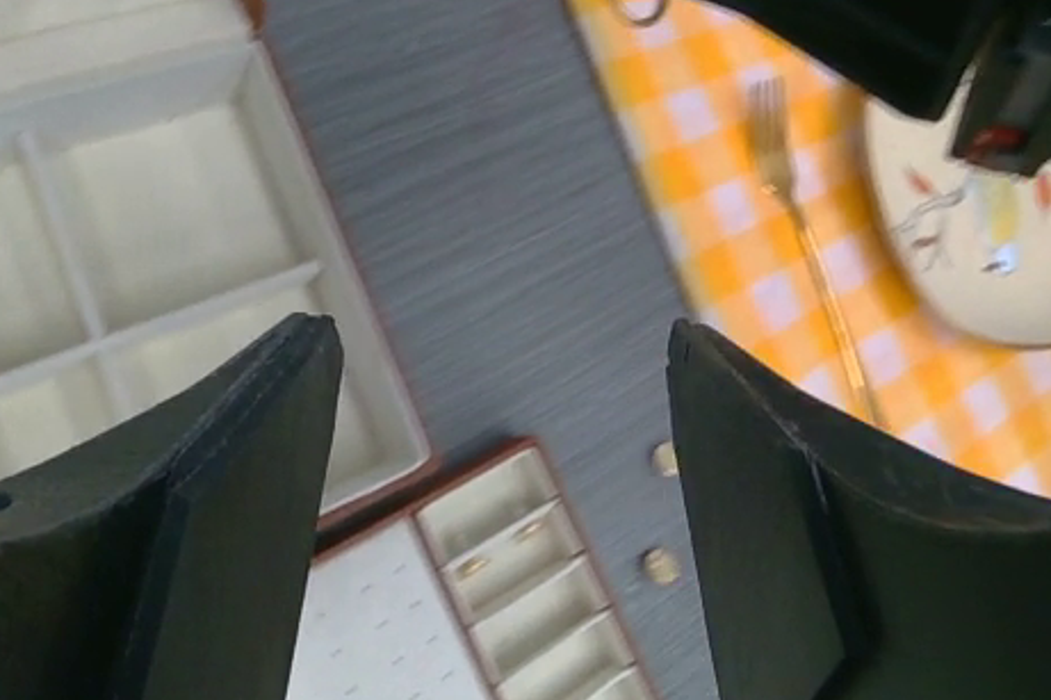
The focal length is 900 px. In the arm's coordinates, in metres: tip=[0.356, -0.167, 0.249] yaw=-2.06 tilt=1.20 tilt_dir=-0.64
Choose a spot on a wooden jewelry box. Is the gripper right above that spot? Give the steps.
Wooden jewelry box: at (463, 641)
Where the gripper would land: (301, 429)
Gap right in the image ≈ 0.065 m
Gap up in the image ≈ -0.079 m
Image right, in the arm's axes = (cos(yaw), sin(yaw)) = (cos(-2.06), sin(-2.06)) = (-0.470, -0.883)
Image up, in the arm's axes = (-sin(yaw), cos(yaw)) = (0.883, -0.470)
Move = gap right × image right + gap up × image up = 0.065 × (-0.470, -0.883) + (-0.079) × (0.883, -0.470) = (-0.100, -0.020) m
New position = tip + move = (0.356, -0.167) + (-0.100, -0.020) = (0.256, -0.187) m
Length of the move = √((-0.100)² + (-0.020)²) = 0.102 m
Lined up (within 0.02 m)? 0.102 ≥ 0.02, so no
